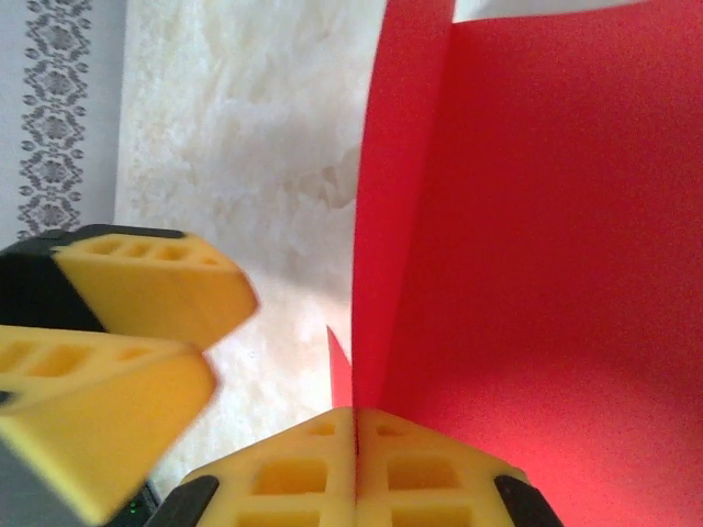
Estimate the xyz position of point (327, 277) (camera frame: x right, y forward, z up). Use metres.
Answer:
(-0.011, 0.202, -0.004)

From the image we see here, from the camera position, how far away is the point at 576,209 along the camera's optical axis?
11.3cm

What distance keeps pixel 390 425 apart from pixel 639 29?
0.360 ft

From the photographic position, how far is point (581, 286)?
4.41 inches

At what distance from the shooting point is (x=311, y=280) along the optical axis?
212mm

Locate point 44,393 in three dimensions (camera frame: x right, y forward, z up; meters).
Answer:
(-0.059, 0.082, -0.024)

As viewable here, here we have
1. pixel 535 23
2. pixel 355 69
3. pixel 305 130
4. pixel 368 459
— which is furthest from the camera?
pixel 305 130

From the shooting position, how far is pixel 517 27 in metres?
0.12

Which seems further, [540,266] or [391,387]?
[391,387]

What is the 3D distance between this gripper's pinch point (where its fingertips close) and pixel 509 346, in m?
0.06

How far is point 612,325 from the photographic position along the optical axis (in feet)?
0.35

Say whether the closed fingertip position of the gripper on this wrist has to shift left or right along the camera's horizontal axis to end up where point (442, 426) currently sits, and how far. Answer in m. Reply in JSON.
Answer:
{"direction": "right", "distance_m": 0.029}

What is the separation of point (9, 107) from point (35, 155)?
2.50 inches

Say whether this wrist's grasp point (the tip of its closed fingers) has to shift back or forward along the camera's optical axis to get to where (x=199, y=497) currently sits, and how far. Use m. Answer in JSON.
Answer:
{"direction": "back", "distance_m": 0.034}

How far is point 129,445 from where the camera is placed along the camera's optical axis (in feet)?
0.30

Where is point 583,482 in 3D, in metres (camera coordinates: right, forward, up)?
(0.060, 0.110, -0.055)

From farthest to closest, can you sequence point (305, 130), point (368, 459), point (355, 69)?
1. point (305, 130)
2. point (355, 69)
3. point (368, 459)

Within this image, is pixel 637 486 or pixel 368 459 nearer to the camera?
pixel 368 459

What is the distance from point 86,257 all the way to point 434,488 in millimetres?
121

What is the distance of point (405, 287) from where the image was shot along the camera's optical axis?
0.15 meters

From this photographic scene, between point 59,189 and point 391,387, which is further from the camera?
point 59,189

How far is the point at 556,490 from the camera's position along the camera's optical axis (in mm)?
115

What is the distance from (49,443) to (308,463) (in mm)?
51

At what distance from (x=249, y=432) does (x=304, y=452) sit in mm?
206

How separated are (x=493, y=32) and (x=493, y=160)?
39 millimetres

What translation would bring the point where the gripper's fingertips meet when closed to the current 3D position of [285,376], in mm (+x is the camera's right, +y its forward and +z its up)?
(-36, 136, -22)

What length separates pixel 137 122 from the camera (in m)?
0.51
